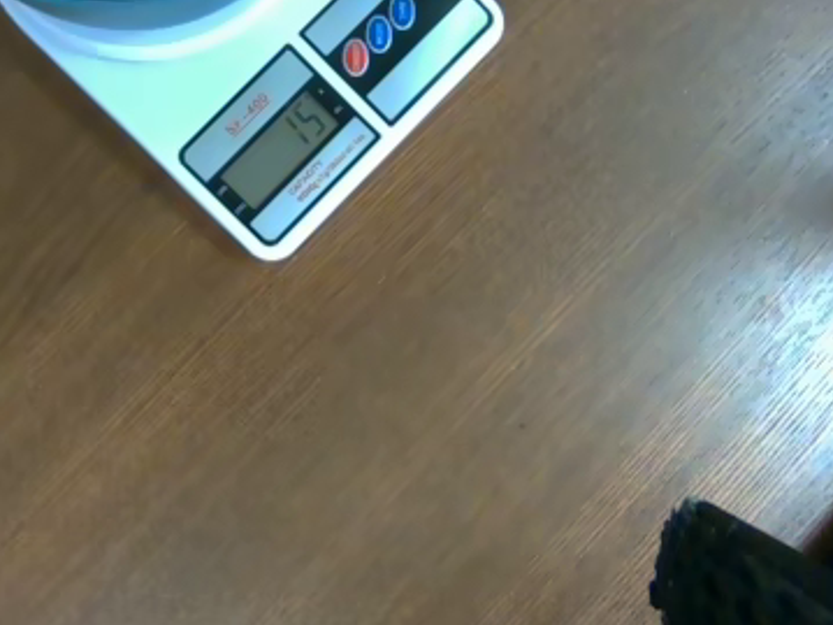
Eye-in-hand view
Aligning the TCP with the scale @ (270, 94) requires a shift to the left.
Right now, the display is 242 mm from the gripper tips.
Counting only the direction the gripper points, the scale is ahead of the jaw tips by 246 mm.
